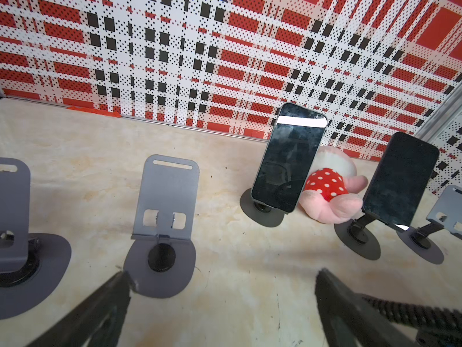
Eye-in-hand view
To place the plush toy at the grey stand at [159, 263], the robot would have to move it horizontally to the left in the image.
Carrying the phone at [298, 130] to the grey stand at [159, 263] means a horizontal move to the left in the frame.
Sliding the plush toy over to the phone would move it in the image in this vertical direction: up.
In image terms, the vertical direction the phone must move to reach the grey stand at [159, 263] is down.
